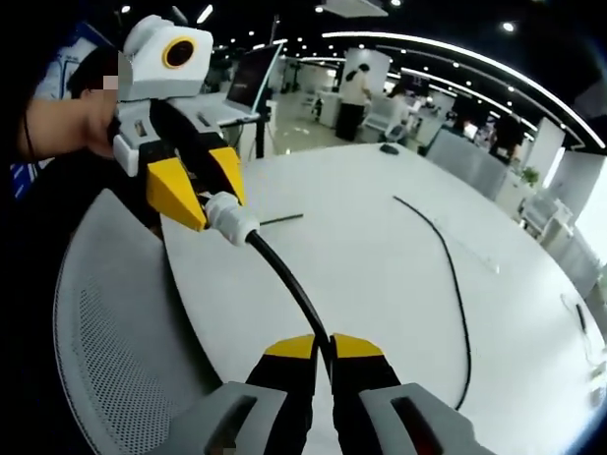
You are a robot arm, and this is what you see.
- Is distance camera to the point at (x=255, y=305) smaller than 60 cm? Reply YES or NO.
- YES
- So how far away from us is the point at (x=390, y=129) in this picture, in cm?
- 255.3 cm
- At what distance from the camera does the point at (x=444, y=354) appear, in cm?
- 22.1 cm
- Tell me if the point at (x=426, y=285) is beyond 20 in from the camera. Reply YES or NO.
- NO
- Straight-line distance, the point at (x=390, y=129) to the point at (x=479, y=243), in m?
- 2.658 m
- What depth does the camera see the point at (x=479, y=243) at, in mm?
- 447 mm
